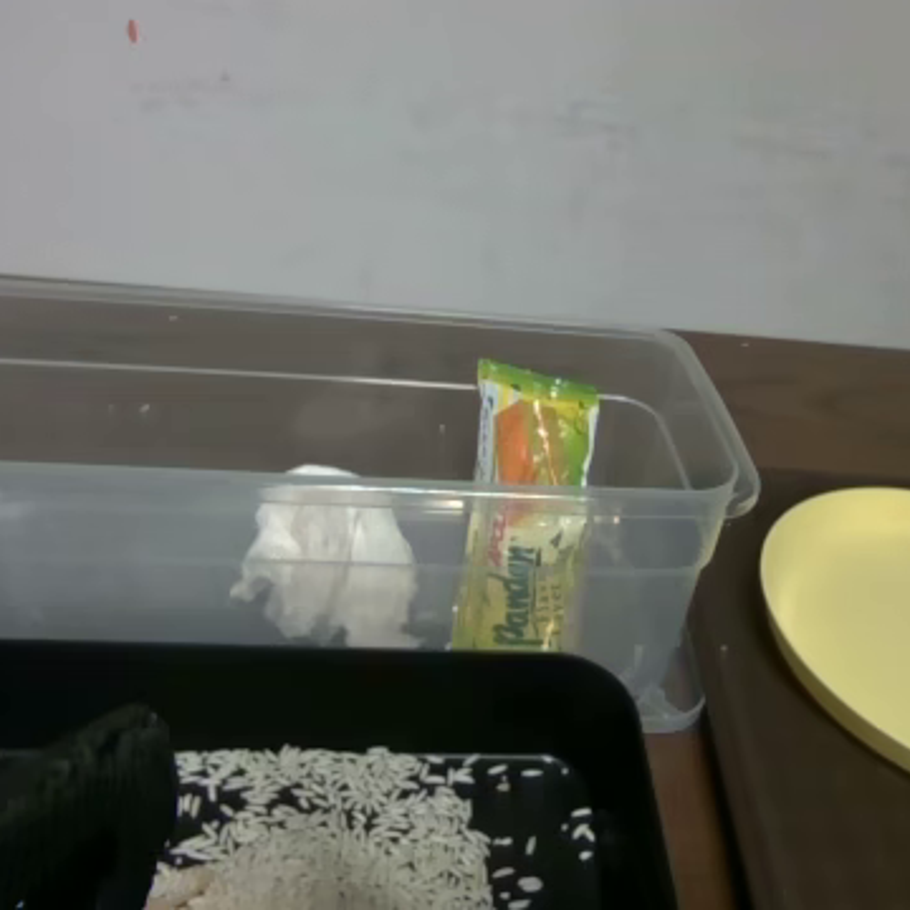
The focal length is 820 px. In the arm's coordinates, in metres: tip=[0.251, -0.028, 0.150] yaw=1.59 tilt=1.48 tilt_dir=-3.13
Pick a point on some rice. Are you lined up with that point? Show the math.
Rice: at (377, 822)
Where the gripper would land if lowered vertically: below the picture
Error right in the picture: about -0.033 m
Error up in the picture: about 0.093 m
Picture right, in the arm's axes = (cos(yaw), sin(yaw)) = (cos(1.59), sin(1.59)) = (-0.019, 1.000)
Picture up, in the arm's axes = (-sin(yaw), cos(yaw)) = (-1.000, -0.019)
Move = error right * picture right + error up * picture up = -0.033 * (-0.019, 1.000) + 0.093 * (-1.000, -0.019) = (-0.092, -0.035) m
Goal = tip + move = (0.251, -0.028) + (-0.092, -0.035) = (0.159, -0.063) m
Length of the move = sqrt((-0.092)^2 + (-0.035)^2) = 0.098 m
Lined up (within 0.02 m)? 0.098 >= 0.02, so no
